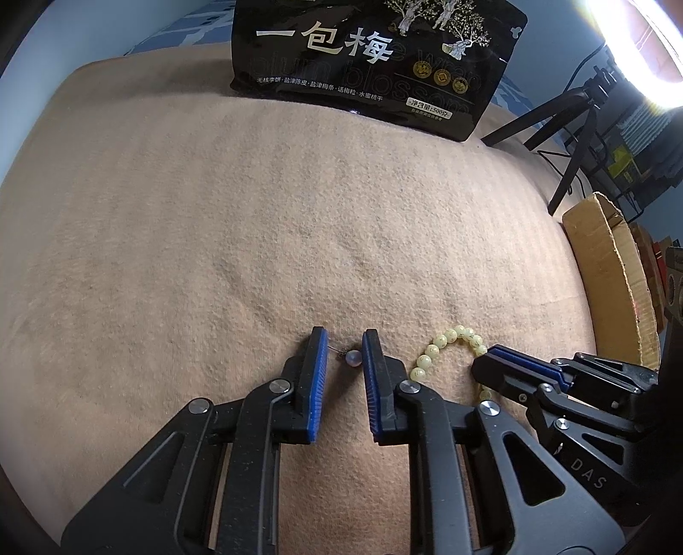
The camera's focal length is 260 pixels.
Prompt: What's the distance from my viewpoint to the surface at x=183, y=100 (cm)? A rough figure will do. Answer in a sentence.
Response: The surface at x=183, y=100 appears at a camera distance of 16 cm.

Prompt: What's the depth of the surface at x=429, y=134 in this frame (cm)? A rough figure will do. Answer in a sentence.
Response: Seen from the camera, the surface at x=429, y=134 lies at a depth of 22 cm.

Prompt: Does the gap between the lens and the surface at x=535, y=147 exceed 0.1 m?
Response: Yes.

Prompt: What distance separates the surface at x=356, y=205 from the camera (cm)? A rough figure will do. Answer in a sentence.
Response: From the lens, the surface at x=356, y=205 is about 16 cm away.

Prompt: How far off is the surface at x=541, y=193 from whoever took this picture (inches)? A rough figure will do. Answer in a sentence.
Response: Along the camera's viewing axis, the surface at x=541, y=193 is 10 in out.

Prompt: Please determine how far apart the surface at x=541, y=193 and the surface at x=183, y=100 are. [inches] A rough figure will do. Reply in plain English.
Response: Straight-line distance, the surface at x=541, y=193 to the surface at x=183, y=100: 16 in.

